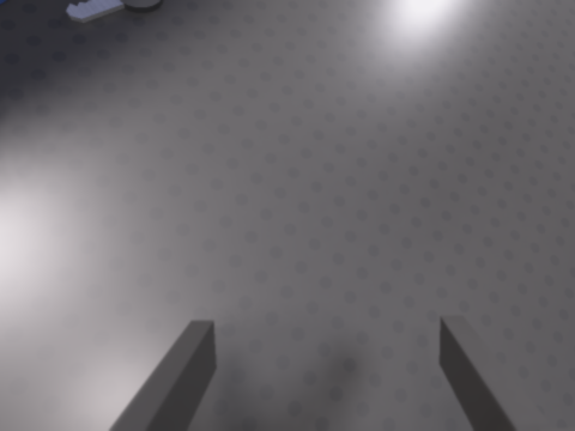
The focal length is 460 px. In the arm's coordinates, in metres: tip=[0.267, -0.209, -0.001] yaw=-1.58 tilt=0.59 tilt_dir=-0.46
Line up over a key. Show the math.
Key: at (108, 7)
Spot straight below the gripper: (304, 350)
Error right in the picture ≈ -0.083 m
Error up in the picture ≈ 0.134 m
Picture right, in the arm's axes = (cos(yaw), sin(yaw)) = (cos(-1.58), sin(-1.58)) = (-0.009, -1.000)
Picture up, in the arm's axes = (-sin(yaw), cos(yaw)) = (1.000, -0.009)
Move = error right × picture right + error up × picture up = -0.083 × (-0.009, -1.000) + 0.134 × (1.000, -0.009) = (0.135, 0.082) m
Goal = tip + move = (0.267, -0.209) + (0.135, 0.082) = (0.402, -0.127) m
Length of the move = √(0.135² + 0.082²) = 0.158 m
Lined up already (within 0.02 m)? 0.158 ≥ 0.02, so no
